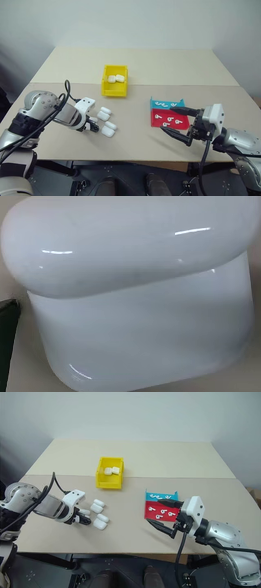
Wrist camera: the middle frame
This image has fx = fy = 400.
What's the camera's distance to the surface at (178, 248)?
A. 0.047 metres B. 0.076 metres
B
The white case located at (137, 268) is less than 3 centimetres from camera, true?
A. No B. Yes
A
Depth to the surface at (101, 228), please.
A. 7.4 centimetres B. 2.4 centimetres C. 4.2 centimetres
A
